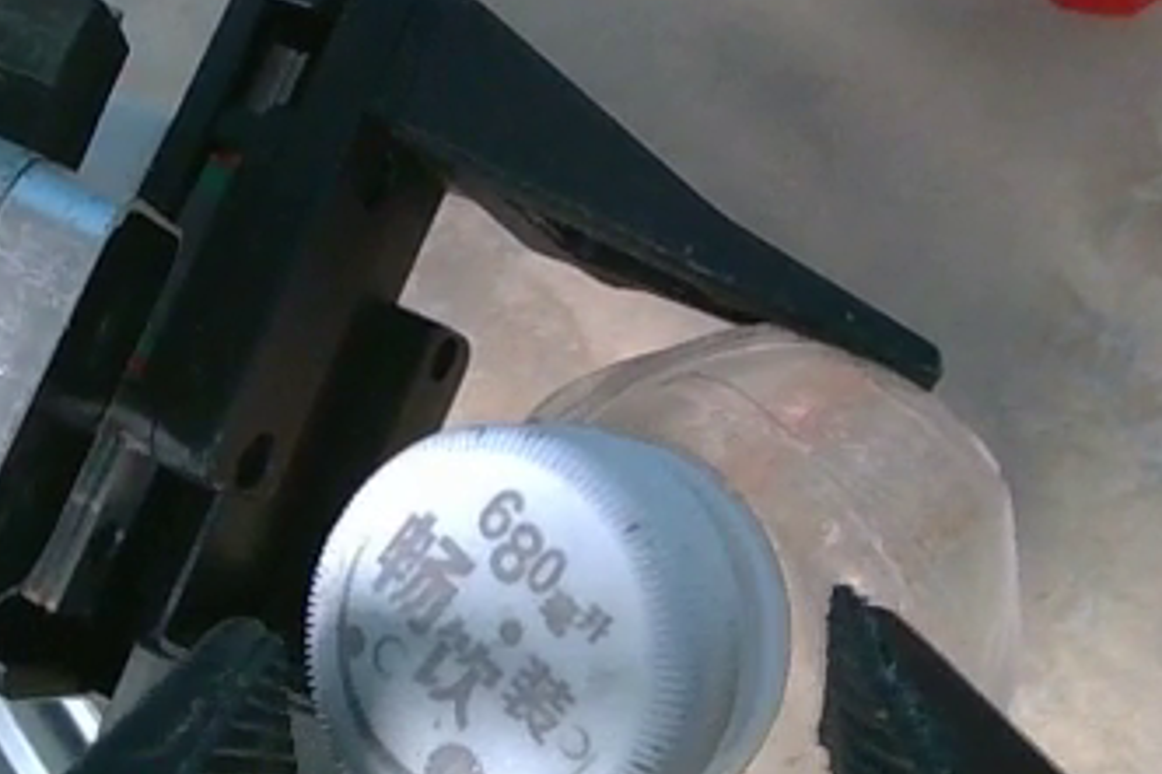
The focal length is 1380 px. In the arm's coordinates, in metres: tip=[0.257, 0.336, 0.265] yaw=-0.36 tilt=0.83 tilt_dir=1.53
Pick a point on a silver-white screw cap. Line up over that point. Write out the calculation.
Silver-white screw cap: at (544, 646)
Spot straight below the gripper: (553, 683)
Gap right in the image ≈ 0.000 m
Gap up in the image ≈ 0.002 m
Image right, in the arm's axes = (cos(yaw), sin(yaw)) = (cos(-0.36), sin(-0.36)) = (0.936, -0.352)
Image up, in the arm's axes = (-sin(yaw), cos(yaw)) = (0.352, 0.936)
Move = gap right × image right + gap up × image up = 0.000 × (0.936, -0.352) + 0.002 × (0.352, 0.936) = (0.001, 0.002) m
New position = tip + move = (0.257, 0.336) + (0.001, 0.002) = (0.258, 0.338) m
Length of the move = √(0.001² + 0.002²) = 0.002 m
Lined up to begin with (within 0.02 m)? 0.002 < 0.02, so yes
